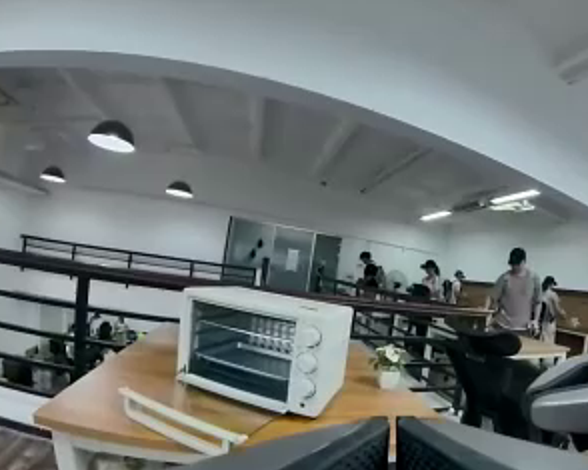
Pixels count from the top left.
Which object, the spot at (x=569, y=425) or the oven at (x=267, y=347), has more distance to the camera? The oven at (x=267, y=347)
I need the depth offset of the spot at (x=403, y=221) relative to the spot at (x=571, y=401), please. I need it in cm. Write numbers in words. Five hundred twenty-one centimetres
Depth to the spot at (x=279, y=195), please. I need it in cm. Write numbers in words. Five hundred eighty-six centimetres
